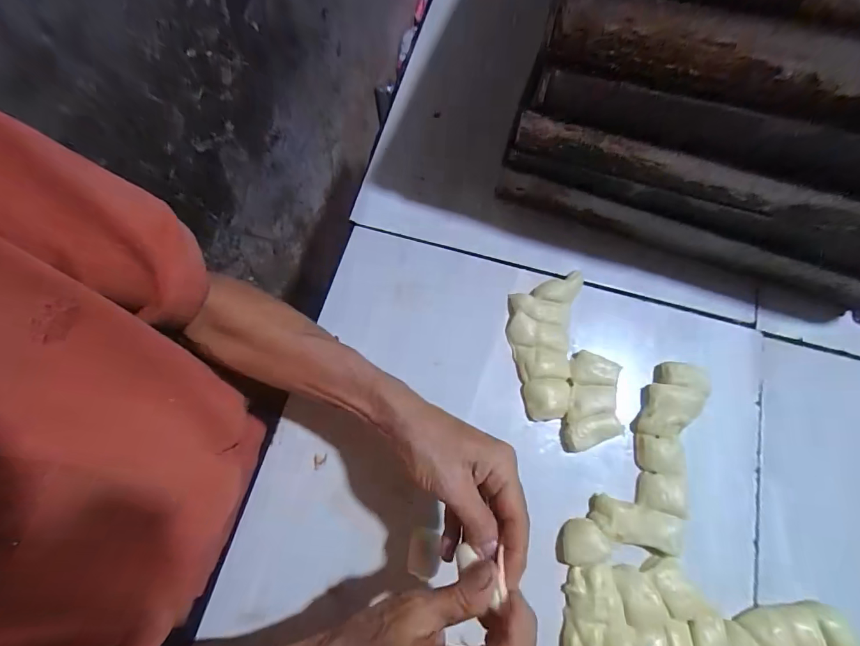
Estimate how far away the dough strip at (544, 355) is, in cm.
44.3
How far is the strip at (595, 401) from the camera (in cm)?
42.2
